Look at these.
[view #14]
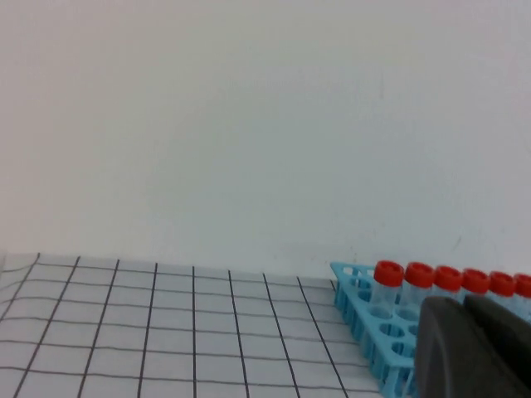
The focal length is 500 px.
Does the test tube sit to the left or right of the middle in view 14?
Right
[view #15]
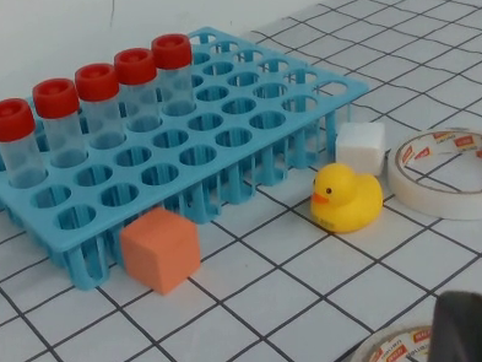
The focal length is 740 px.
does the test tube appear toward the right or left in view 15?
Left
